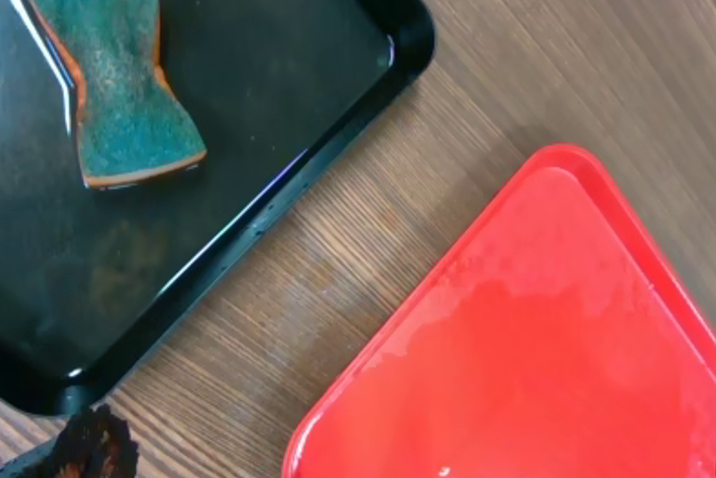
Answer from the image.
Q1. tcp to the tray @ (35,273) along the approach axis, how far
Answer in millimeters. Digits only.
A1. 163

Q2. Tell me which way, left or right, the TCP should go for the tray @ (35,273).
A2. left

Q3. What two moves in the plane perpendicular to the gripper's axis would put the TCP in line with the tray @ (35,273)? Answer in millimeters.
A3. left: 180, down: 61

